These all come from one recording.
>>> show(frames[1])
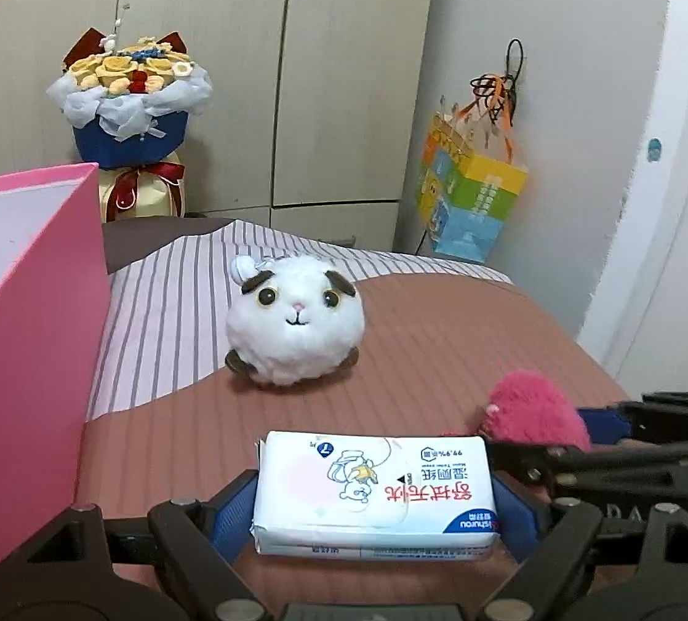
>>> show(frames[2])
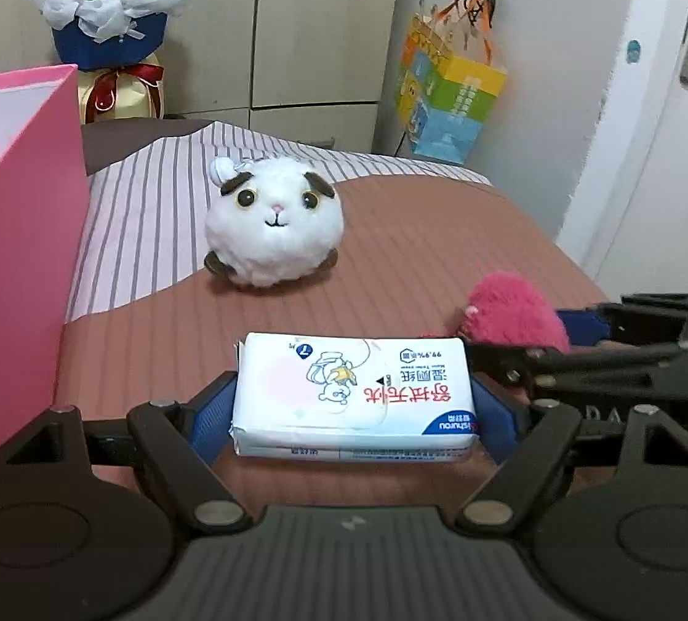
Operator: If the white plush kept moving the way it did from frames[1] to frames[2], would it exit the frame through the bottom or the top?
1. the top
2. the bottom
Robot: 1. the top
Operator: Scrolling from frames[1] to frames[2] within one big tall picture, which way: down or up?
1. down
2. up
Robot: 1. down
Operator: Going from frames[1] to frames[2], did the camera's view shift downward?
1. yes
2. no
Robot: 1. yes
